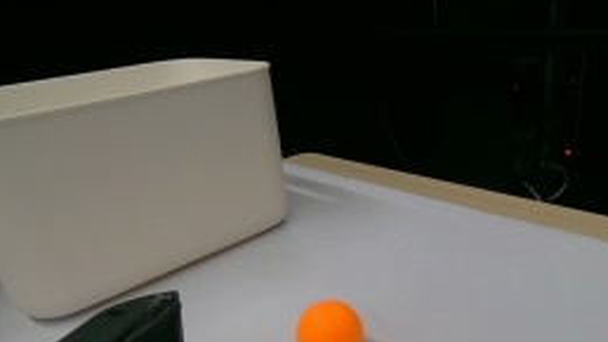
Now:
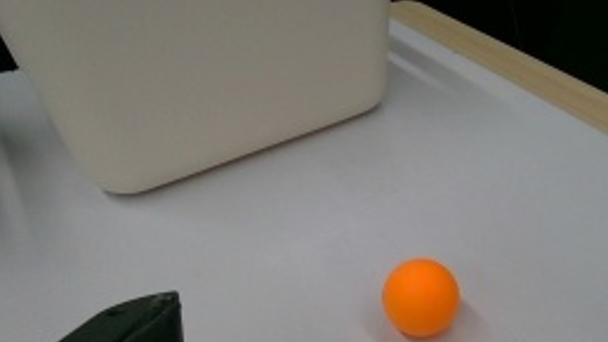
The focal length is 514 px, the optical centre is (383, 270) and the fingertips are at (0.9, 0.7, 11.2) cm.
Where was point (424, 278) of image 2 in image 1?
[332, 314]
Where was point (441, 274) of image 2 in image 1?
[347, 311]
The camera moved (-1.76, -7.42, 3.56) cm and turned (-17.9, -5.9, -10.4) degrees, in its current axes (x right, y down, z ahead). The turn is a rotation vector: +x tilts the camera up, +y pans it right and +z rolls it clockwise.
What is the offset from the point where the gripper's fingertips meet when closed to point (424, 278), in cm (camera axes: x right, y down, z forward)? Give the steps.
In image 1: (332, 314)
Lens distortion: small
Without the rotation = (332, 314) rotated by (17.9, 5.9, 10.4) degrees = (392, 147)
Shift in y = 147 - 278 = -131 px
Pixels from centre = 147 - 270 = -123 px
Depth = (focal length · move down - pixels from centre · move ahead) / shift = (514 · (-7.42) - (-123) · 3.56) / (-131) = (-3813.88 - (-437.88)) / (-131) = -3376 / (-131) = 25.8 cm
Right of the camera = (x - centre x) · depth / focal length = (424 - 383) · 25.8 / 514 = 2.1 cm
Down from the camera = (y - centre y) · depth / focal length = (278 - 270) · 25.8 / 514 = 0.4 cm
Offset = (right, down, depth) - fingertips = (2.1, 0.4, 25.8) - (0.9, 0.7, 11.2) = (1.2, -0.3, 14.6) cm
Between the fingers? no
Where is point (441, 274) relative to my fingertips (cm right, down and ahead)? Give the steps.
In image 1: (347, 311)
Lens distortion: small
Without the rotation = (347, 311) rotated by (17.9, 5.9, 10.4) degrees = (408, 146)
Shift in y = 146 - 274 = -128 px
Pixels from centre = 146 - 270 = -124 px
Depth = (focal length · move down - pixels from centre · move ahead) / shift = (514 · (-7.42) - (-124) · 3.56) / (-128) = (-3813.88 - (-441.44)) / (-128) = -3372.44 / (-128) = 26.3 cm
Right of the camera = (x - centre x) · depth / focal length = (441 - 383) · 26.3 / 514 = 3.0 cm
Down from the camera = (y - centre y) · depth / focal length = (274 - 270) · 26.3 / 514 = 0.2 cm
Offset = (right, down, depth) - fingertips = (3.0, 0.2, 26.3) - (0.9, 0.7, 11.2) = (2.1, -0.5, 15.1) cm
Between the fingers? no
